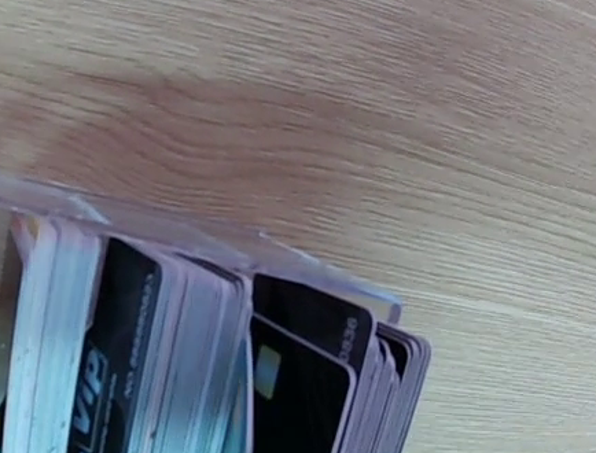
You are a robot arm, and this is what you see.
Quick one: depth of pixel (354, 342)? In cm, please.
Pixel (354, 342) sits about 10.9 centimeters away.
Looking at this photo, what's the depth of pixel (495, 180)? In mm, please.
About 195 millimeters.
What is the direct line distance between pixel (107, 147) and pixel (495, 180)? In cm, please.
About 13.0 centimeters apart.
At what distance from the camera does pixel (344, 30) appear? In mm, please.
Roughly 180 millimeters from the viewpoint.
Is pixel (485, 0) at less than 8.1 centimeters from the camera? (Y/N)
N
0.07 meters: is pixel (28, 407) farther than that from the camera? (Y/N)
Y
